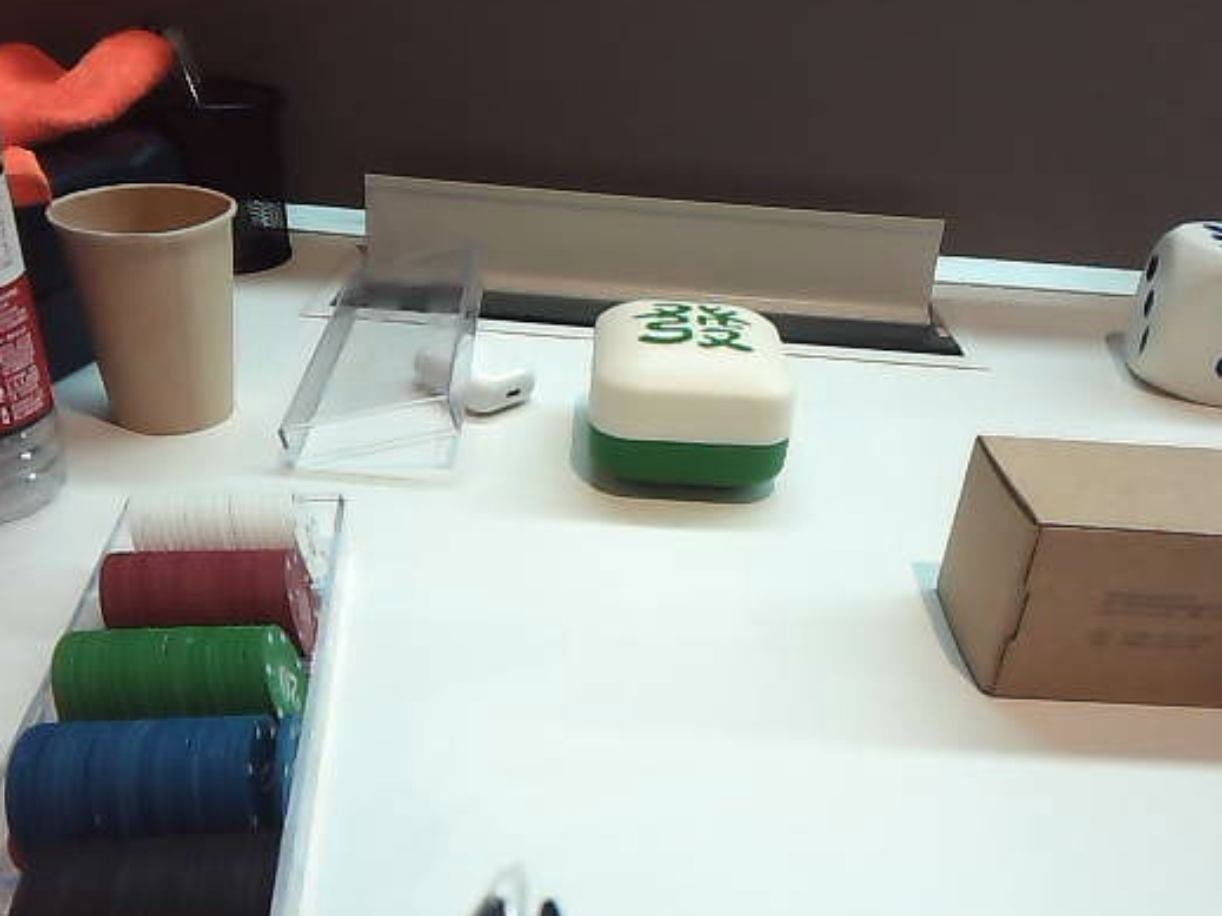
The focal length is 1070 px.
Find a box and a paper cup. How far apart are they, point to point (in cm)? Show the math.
Box: pixel (1110, 571), depth ≈ 33.6 cm
Paper cup: pixel (147, 248), depth ≈ 42.8 cm
Offset in the image plane ≈ 36.4 cm
Depth offset = 42.8 - 33.6 = 9.2 cm
Straight-line distance = √(offset in the image plane² + depth offset²) = √(36.4² + 9.2²) = 37.5 cm
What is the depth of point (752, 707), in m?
0.347
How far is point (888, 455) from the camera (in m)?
0.511
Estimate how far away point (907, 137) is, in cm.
69.1
